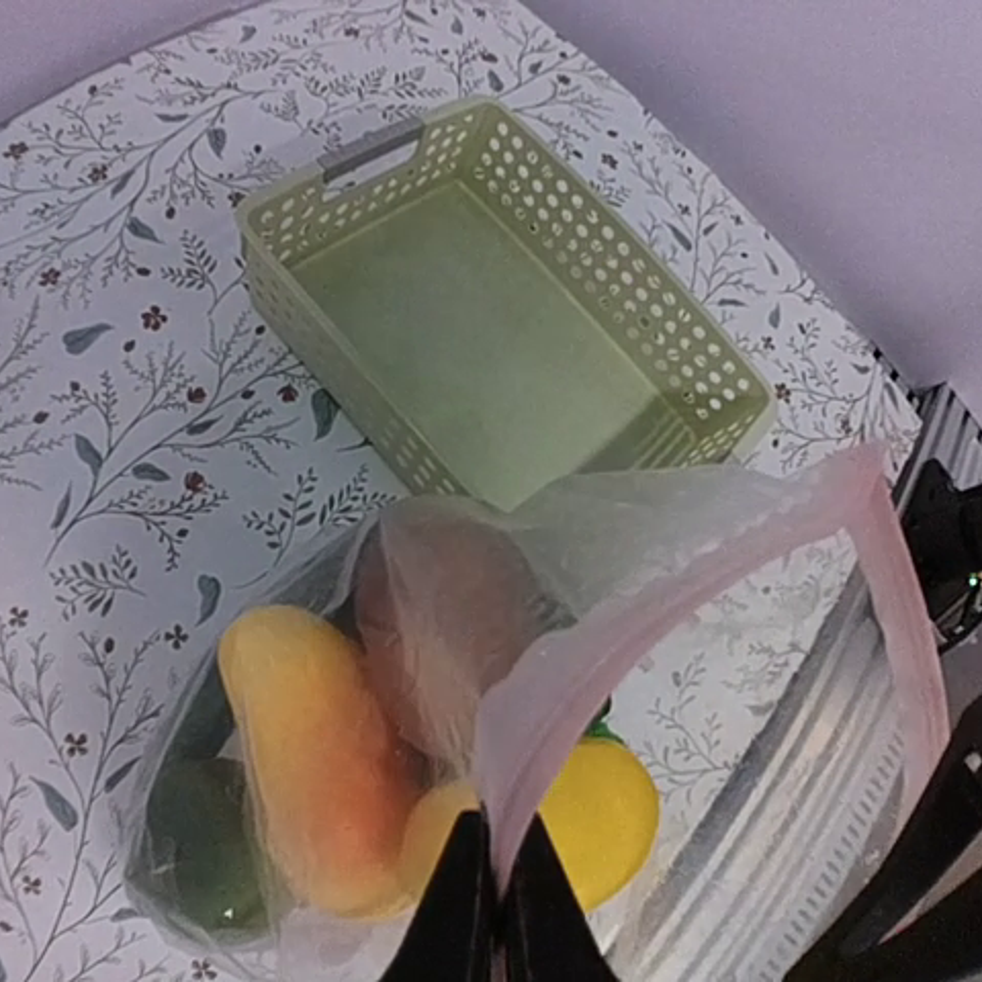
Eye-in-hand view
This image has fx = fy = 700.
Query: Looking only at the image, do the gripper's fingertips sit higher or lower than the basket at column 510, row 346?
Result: lower
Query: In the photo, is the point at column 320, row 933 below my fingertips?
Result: yes
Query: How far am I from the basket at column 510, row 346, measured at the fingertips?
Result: 39.7 cm
